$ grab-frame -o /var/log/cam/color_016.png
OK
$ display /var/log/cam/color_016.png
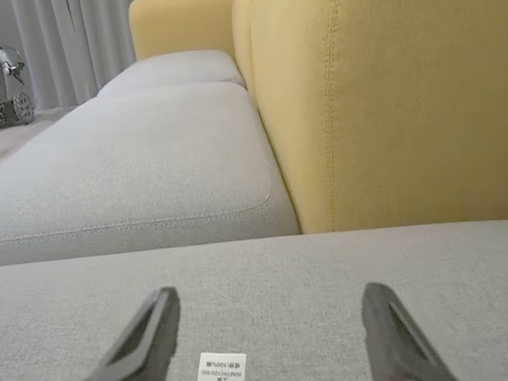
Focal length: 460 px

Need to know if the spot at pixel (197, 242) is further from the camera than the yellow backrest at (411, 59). yes
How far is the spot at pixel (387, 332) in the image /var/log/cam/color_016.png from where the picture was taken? 8.7 cm
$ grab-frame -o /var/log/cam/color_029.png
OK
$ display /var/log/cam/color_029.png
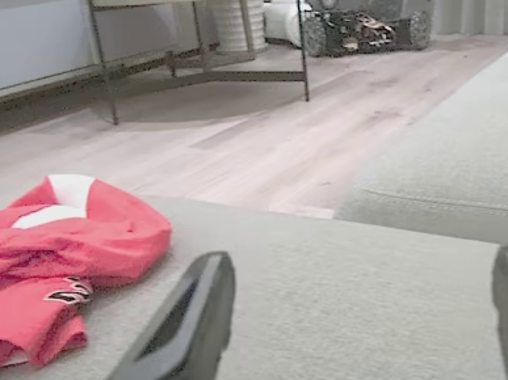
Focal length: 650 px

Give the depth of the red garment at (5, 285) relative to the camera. 42.4 cm
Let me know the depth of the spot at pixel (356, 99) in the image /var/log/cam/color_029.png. 246.6 cm
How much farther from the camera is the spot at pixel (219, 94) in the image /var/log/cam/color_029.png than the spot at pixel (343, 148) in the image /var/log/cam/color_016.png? 223.8 cm
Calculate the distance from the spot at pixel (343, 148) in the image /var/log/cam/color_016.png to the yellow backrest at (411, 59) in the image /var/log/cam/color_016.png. 11.6 cm
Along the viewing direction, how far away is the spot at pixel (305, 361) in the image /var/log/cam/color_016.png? 26.6 cm
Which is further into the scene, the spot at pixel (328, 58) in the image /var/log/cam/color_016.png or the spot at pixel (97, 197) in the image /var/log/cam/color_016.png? the spot at pixel (97, 197) in the image /var/log/cam/color_016.png
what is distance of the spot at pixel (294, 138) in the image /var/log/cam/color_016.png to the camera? 67.0 cm
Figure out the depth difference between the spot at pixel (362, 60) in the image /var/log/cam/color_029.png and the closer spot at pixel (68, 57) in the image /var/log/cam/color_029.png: 54.1 cm
